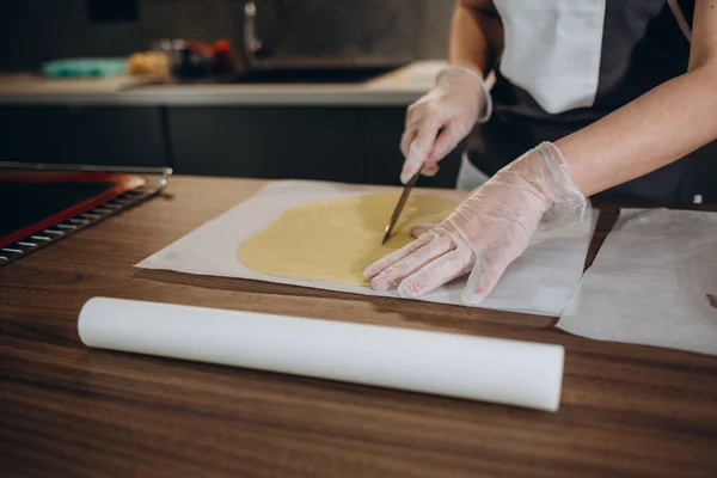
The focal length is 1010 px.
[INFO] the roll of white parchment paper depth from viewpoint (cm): 73.1
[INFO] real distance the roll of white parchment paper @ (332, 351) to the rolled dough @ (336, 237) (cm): 27.3
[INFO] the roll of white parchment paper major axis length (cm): 35.1
